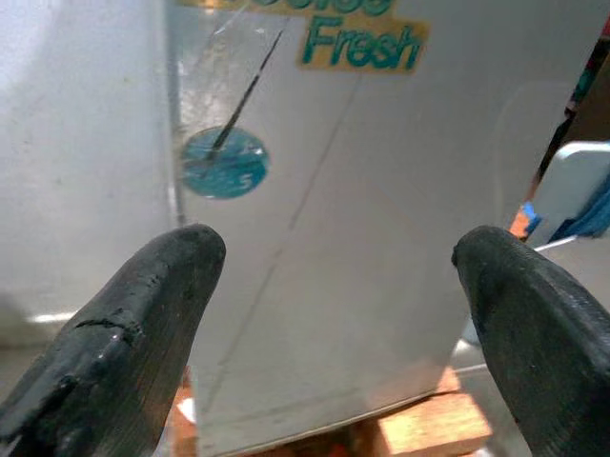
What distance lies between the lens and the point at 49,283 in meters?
0.856

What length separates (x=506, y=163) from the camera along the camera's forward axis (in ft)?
1.404

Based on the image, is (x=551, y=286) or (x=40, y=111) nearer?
(x=551, y=286)

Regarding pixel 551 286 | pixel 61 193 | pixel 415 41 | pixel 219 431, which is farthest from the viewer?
pixel 61 193

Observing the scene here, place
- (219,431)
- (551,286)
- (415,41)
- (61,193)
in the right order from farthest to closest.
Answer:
(61,193)
(219,431)
(415,41)
(551,286)

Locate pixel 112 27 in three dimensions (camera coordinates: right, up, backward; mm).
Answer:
(-318, 331, -635)

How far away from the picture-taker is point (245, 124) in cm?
30.1

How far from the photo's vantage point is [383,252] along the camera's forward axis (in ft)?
1.427

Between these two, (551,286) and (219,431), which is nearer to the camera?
(551,286)

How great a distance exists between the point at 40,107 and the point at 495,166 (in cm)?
73.1

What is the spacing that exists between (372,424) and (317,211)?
1.676ft

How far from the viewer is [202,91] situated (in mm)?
280

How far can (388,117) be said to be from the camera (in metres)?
0.339

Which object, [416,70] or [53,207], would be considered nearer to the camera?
[416,70]

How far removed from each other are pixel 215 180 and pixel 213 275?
23.3 cm

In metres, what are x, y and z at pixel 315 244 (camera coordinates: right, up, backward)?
(0.011, -0.019, -0.392)

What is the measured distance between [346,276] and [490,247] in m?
0.350

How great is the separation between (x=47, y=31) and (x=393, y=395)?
0.823 metres

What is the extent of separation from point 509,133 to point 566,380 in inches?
15.82

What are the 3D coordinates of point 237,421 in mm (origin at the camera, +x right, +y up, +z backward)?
(-92, -270, -528)

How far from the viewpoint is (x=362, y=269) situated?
43.8 cm

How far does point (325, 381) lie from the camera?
544 millimetres

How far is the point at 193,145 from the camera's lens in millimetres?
299
